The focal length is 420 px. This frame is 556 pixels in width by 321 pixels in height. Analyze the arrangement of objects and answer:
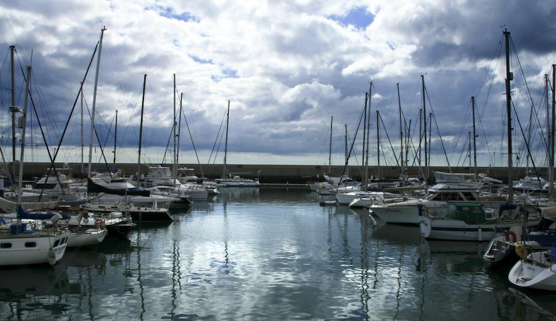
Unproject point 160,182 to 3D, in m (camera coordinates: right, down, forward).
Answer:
(-15.96, 3.00, 57.03)

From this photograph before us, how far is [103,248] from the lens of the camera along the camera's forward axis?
23.1m

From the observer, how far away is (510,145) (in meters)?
24.3

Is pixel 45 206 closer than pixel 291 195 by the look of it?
Yes

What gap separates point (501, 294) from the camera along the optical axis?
1518 cm

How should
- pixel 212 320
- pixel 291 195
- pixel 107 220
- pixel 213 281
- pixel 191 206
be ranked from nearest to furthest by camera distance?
pixel 212 320 < pixel 213 281 < pixel 107 220 < pixel 191 206 < pixel 291 195

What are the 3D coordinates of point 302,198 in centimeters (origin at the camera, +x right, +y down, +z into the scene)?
(362, 560, 6122)

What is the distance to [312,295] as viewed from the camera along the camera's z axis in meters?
14.4

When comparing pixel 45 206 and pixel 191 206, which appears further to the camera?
pixel 191 206

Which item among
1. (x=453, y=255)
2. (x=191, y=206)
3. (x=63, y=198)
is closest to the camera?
(x=453, y=255)

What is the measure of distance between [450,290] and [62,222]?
759 inches

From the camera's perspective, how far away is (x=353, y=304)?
13695 mm

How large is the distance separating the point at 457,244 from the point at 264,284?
556 inches

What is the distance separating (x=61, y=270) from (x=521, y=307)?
17715mm

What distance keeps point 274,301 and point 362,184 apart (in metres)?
44.0

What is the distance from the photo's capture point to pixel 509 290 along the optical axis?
15.6 meters

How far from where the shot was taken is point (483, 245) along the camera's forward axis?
2414cm

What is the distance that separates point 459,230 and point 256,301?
53.0 ft

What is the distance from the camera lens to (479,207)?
25.2 meters

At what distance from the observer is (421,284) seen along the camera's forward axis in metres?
16.4

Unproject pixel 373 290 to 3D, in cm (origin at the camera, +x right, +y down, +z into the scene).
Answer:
(352, 477, 1535)

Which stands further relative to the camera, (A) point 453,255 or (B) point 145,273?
(A) point 453,255

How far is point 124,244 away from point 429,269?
54.2 ft
